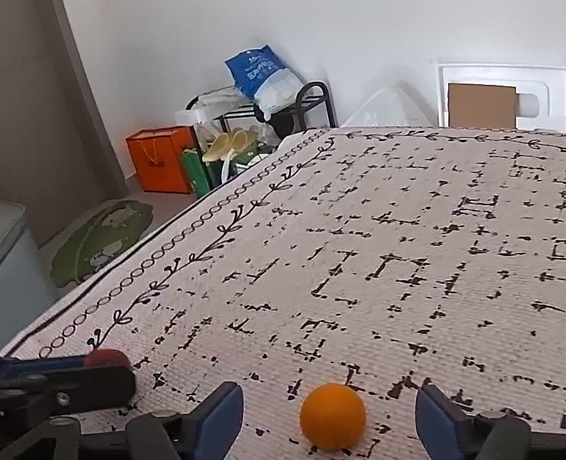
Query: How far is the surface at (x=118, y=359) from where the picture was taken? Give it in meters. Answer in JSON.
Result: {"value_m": 0.196}
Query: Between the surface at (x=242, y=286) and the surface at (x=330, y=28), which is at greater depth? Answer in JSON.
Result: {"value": "surface at (x=330, y=28)"}
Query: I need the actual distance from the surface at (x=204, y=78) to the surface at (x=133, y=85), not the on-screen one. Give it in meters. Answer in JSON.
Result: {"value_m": 0.550}
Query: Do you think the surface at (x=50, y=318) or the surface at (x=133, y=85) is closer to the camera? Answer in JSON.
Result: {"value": "surface at (x=50, y=318)"}
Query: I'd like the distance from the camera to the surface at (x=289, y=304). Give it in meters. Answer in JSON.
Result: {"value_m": 0.240}
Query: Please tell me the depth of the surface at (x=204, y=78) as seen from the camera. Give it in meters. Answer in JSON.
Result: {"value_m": 2.169}
